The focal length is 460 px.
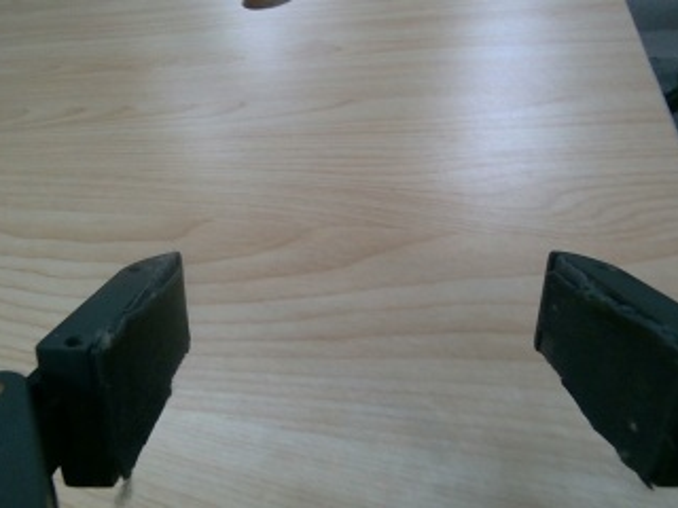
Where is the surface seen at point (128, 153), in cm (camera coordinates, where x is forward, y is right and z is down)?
(25.8, -12.0, -5.7)

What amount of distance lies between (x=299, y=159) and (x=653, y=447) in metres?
0.188

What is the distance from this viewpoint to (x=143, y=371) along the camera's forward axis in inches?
2.99

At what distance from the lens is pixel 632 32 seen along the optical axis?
25.1 cm

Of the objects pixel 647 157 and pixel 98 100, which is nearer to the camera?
pixel 647 157

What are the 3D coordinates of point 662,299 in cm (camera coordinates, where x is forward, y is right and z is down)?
(7.4, 5.2, 0.7)

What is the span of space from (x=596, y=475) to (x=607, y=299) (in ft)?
0.237

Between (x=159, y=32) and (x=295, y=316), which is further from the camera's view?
(x=159, y=32)

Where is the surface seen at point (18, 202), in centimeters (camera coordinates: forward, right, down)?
(24.4, -17.5, -2.8)

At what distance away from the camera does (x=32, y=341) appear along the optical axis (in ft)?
0.586

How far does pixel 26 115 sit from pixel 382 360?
30.8cm

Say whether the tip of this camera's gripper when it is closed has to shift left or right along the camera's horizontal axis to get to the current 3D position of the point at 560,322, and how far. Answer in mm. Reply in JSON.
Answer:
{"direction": "right", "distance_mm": 37}

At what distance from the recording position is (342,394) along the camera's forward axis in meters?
0.147

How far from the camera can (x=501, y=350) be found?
0.487 ft

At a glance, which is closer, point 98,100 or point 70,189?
point 70,189

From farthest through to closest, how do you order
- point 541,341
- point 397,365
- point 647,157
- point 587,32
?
point 587,32
point 647,157
point 397,365
point 541,341

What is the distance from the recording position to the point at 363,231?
19.1cm

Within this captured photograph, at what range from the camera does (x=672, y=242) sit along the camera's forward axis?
0.164 meters

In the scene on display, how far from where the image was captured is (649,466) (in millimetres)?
70

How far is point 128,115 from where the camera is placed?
28.5 cm

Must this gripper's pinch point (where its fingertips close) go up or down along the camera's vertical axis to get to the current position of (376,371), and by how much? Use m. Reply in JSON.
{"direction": "down", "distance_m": 0.030}

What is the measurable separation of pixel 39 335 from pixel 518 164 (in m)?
0.212

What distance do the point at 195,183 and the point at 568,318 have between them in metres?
0.190

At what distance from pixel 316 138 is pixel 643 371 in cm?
19.3

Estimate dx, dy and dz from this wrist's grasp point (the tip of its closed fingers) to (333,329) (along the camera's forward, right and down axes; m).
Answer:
(0.051, -0.007, 0.018)

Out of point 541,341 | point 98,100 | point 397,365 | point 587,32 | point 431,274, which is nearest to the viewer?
point 541,341

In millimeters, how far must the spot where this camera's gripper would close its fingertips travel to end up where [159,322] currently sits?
49
